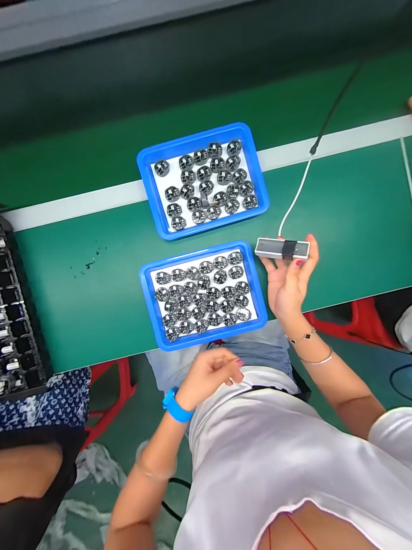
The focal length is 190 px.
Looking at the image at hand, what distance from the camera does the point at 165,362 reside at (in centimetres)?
46.9

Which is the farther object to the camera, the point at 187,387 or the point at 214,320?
the point at 214,320

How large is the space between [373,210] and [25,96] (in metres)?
1.341

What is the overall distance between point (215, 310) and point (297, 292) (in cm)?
15.3

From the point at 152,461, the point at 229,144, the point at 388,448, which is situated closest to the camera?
the point at 388,448

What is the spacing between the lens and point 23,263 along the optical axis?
381mm

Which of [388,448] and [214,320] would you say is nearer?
[388,448]

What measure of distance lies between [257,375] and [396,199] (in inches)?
18.88

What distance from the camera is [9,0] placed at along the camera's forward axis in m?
0.378

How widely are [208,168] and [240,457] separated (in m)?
0.444

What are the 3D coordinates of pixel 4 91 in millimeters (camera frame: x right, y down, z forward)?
(-826, -750, 782)

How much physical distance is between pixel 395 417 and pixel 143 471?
34.9 cm

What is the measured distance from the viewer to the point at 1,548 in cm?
32.2

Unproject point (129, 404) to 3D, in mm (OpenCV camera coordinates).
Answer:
(-447, 755, 1113)

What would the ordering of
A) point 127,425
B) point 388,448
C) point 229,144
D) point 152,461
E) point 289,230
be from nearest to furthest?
point 388,448 < point 152,461 < point 229,144 < point 289,230 < point 127,425

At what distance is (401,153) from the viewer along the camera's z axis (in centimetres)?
38.6

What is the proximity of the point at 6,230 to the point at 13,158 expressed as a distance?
0.938 meters

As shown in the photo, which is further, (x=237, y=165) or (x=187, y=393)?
(x=237, y=165)

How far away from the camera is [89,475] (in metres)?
1.039

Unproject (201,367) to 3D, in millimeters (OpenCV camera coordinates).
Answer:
(-8, 156, 322)

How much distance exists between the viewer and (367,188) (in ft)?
1.474

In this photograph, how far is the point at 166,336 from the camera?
0.379m

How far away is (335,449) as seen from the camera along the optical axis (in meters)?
0.200
